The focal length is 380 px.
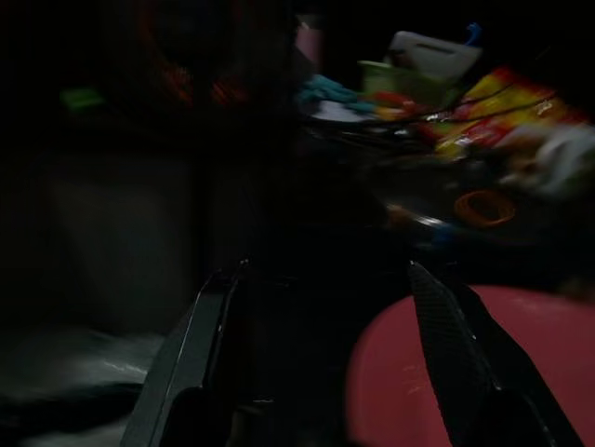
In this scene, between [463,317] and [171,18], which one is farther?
[171,18]

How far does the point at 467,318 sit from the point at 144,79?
1.982ft

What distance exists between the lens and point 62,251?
33.32 inches

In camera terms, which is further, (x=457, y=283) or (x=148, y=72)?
(x=148, y=72)

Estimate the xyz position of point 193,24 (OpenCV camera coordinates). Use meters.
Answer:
(-0.151, -0.273, 0.541)

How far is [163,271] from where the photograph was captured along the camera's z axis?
81.9 cm

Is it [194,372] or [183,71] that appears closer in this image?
[194,372]

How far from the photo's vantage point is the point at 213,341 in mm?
74

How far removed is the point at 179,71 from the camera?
1.843ft

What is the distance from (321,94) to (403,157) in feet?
0.760

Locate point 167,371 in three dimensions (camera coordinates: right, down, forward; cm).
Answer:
(-2.4, 2.9, 6.9)

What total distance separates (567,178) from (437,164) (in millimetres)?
142

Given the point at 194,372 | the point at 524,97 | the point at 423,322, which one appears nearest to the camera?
the point at 194,372

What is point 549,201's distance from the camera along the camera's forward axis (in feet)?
1.243

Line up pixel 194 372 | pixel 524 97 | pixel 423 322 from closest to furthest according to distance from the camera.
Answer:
1. pixel 194 372
2. pixel 423 322
3. pixel 524 97

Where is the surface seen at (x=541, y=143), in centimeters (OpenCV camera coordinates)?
(28.0, -8.2, 43.5)

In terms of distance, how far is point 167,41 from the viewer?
21.64 inches

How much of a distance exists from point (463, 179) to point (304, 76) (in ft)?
1.002

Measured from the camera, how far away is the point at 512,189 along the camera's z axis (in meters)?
0.388

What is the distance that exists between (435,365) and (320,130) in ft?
1.606

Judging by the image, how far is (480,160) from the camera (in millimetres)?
435

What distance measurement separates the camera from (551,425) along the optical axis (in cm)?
6.1
